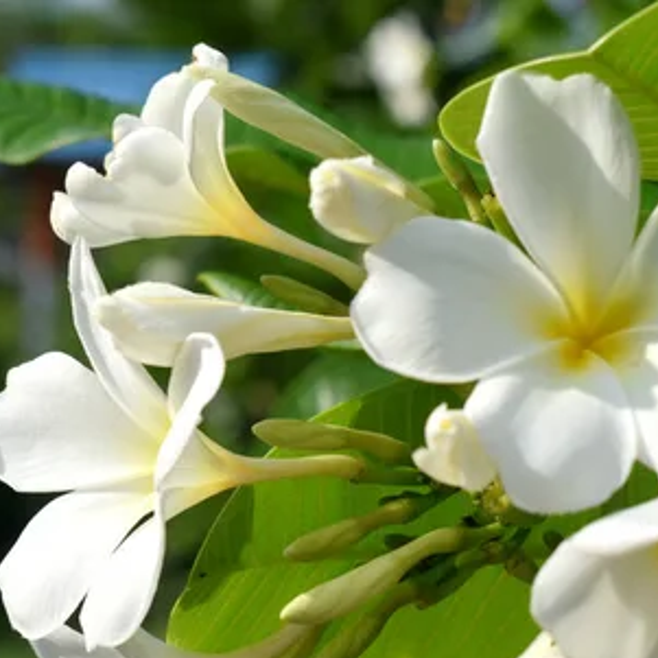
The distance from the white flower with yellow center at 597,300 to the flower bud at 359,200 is 43 mm.
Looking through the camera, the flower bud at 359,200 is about 441 mm away.
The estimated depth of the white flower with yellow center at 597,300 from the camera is 431 mm.
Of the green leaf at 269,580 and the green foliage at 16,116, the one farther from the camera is the green foliage.
